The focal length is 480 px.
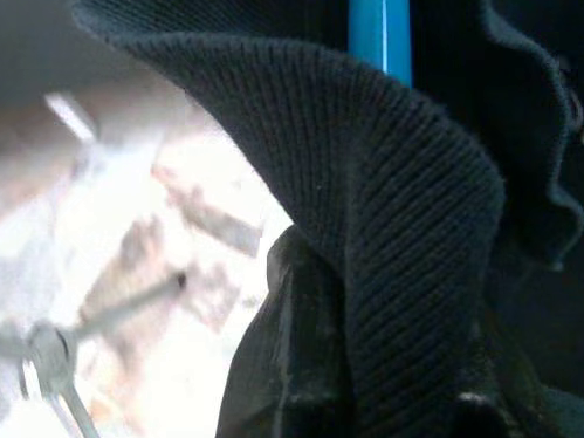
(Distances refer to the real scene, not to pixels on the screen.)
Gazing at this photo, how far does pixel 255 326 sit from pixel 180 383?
0.819 meters

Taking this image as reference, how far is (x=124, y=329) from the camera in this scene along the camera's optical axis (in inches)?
35.21

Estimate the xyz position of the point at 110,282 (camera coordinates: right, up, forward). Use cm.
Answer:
(-35.5, -12.5, 95.4)

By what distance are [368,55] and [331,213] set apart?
0.028 metres

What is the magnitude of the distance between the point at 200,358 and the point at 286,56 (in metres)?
0.839

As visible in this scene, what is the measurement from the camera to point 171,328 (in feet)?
2.881

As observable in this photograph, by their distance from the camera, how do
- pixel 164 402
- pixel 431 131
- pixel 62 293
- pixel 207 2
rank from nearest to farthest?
pixel 431 131 → pixel 207 2 → pixel 164 402 → pixel 62 293

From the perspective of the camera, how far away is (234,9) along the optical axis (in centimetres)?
7.9

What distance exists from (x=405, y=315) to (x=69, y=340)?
1.965ft

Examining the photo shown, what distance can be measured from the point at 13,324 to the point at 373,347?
1.072 meters

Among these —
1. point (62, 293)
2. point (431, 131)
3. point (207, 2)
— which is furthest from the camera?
point (62, 293)

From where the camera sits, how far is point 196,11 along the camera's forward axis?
7.4cm

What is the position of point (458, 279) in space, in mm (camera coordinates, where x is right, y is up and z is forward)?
(20, -7, 55)

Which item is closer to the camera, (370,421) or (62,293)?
(370,421)

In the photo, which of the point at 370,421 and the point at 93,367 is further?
the point at 93,367

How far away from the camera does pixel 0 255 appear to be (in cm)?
105.8

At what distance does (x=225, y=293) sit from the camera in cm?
88.9

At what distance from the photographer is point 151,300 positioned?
82.3 centimetres

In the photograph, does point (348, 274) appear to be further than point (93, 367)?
No

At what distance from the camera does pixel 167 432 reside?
30.95 inches

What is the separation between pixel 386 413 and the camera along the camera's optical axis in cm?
5.5

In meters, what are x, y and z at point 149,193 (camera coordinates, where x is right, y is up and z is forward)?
(-0.312, 0.055, 1.055)
